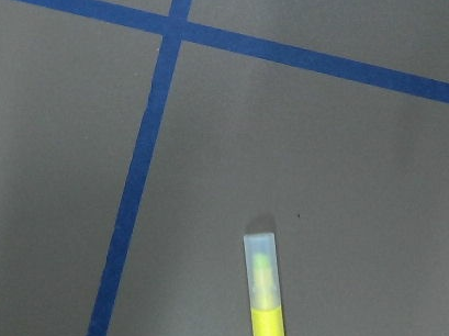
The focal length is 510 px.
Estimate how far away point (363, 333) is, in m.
0.261
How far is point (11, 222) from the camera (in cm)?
26.6
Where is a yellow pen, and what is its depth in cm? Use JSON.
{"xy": [260, 253], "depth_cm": 25.4}
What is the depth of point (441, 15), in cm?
26.0
